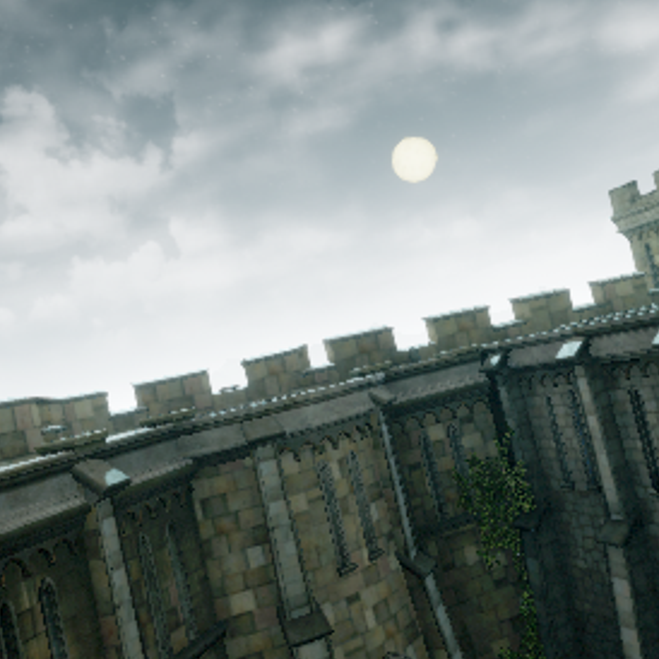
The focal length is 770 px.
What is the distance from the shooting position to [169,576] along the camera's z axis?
1591 centimetres

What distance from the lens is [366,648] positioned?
18023mm

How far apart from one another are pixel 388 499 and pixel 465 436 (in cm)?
387

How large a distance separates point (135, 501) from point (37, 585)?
9.37 feet

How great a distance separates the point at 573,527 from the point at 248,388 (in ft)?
36.7

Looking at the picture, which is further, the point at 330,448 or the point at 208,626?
the point at 330,448

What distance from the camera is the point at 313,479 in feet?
59.4

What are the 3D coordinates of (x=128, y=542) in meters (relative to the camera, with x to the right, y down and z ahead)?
(-3.94, 4.13, 14.99)

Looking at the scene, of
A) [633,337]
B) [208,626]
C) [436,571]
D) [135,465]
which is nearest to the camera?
[135,465]

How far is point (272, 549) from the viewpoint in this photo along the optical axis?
17.1 metres

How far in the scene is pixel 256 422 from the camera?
17.3 meters

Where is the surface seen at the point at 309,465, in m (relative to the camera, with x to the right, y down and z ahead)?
(-0.52, 3.16, 18.09)

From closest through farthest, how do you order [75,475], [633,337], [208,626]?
[75,475], [208,626], [633,337]

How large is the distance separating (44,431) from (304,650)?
7856 mm

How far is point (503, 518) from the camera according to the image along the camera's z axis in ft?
74.0

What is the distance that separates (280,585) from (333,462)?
3077mm

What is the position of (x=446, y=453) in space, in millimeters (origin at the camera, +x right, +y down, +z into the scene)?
(3300, 3532, 22328)

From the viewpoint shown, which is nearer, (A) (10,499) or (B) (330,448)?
(A) (10,499)

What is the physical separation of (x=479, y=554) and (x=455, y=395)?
14.8 ft

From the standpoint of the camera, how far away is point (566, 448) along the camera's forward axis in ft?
69.3

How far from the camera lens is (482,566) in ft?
72.5

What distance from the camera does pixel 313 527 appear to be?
17.9 metres

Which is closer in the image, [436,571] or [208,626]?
[208,626]
